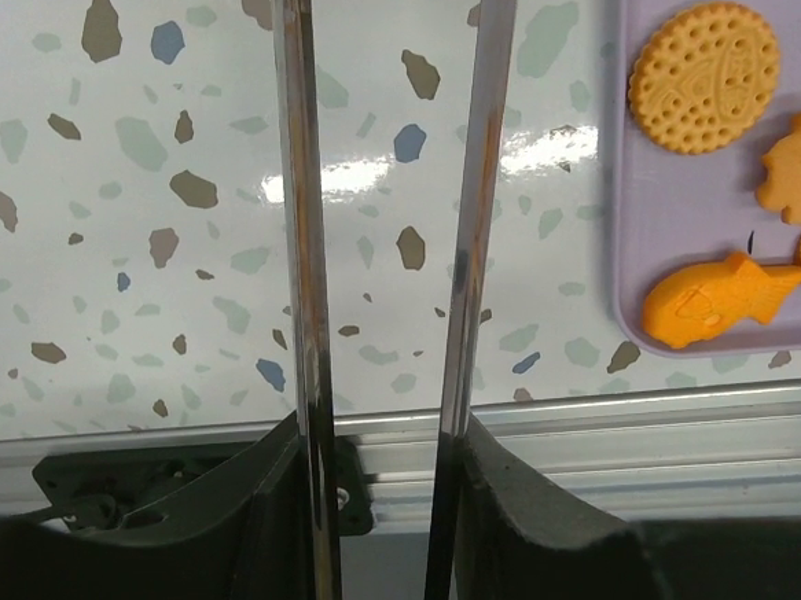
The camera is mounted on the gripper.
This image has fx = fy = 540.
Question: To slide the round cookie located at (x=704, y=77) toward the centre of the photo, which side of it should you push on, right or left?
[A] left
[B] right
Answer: [B] right

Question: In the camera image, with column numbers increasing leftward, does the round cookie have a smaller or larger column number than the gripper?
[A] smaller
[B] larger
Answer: [A] smaller

